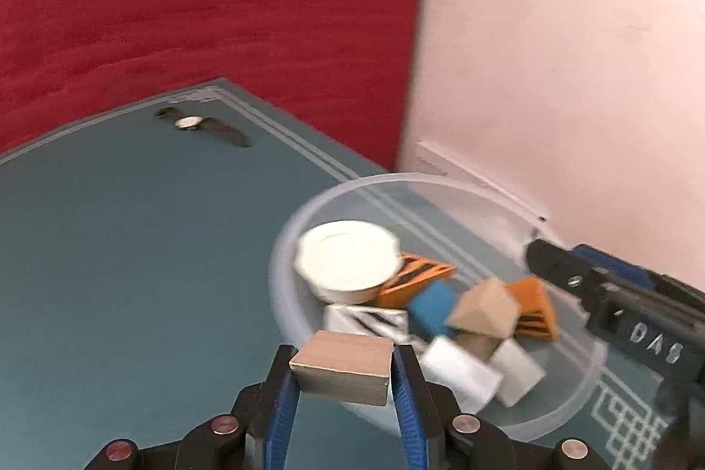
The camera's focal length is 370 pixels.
to bring the blue block at column 434, row 302 to the pale wooden block at column 339, row 366, closer to camera or farther from camera?
1. closer 2. farther
Answer: 1. closer
Is the pale wooden block at column 339, row 366 less broad than 2 cm?
1. Yes 2. No
Answer: 2. No
